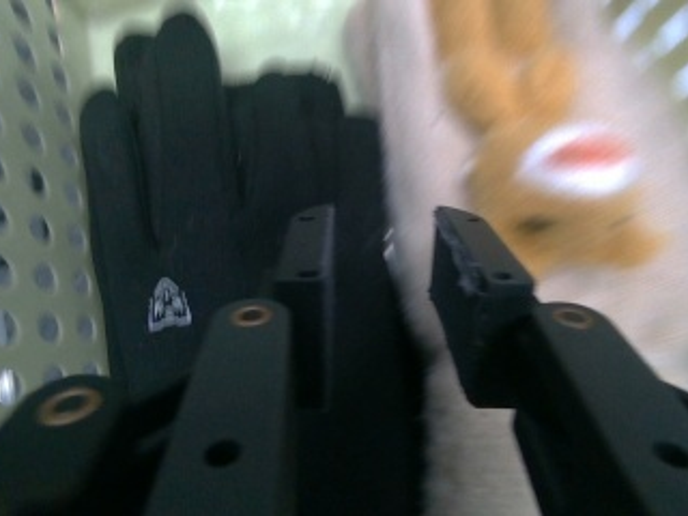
I'd like the distance from the camera to the black glove @ (190, 216).
(A) 15.8 centimeters
(B) 30.7 centimeters
(C) 59.5 centimeters
A
At what distance from the camera does point (56, 220) appear?
(A) 7.5 centimeters
(B) 15.2 centimeters
B
what depth is point (267, 342) at
(A) 7.1 centimeters
(B) 3.3 centimeters
A
How far from the camera would you say point (63, 61) is?
(A) 37.7 centimeters
(B) 17.3 centimeters
(C) 7.9 centimeters
(D) 82.5 centimeters
B
In this picture, how far from the camera is point (334, 136)?
(A) 2.1 centimeters
(B) 16.6 centimeters
(C) 4.1 centimeters
(D) 8.3 centimeters
B
please estimate depth for point (121, 93)
(A) 16.8 centimeters
(B) 11.2 centimeters
A
What's the distance to point (179, 72) from the camera position?
(A) 10.5 centimeters
(B) 6.5 centimeters
(C) 16.8 centimeters
C
